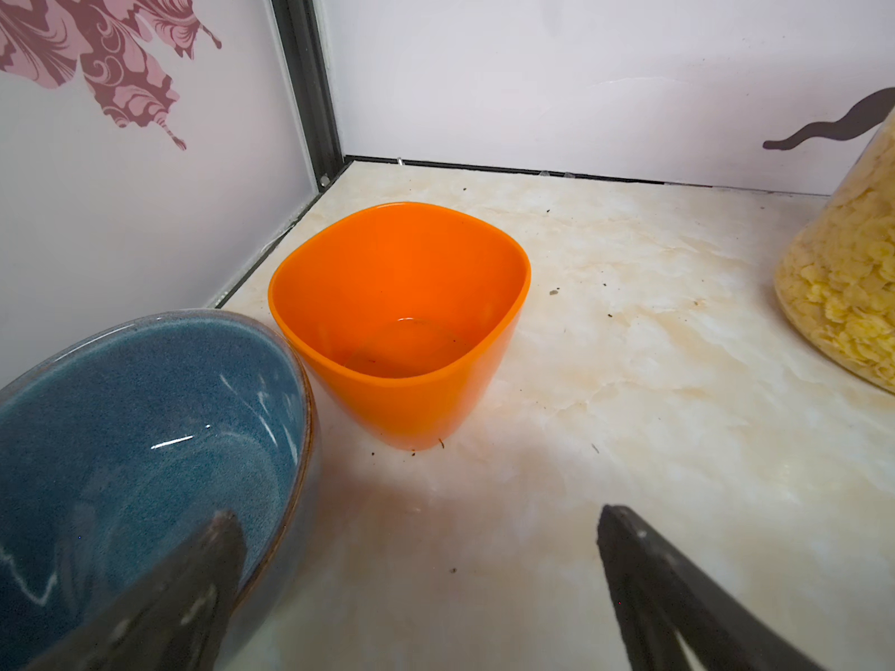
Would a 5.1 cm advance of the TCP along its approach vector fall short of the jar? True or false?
True

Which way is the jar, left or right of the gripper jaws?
Pretty sure it's right.

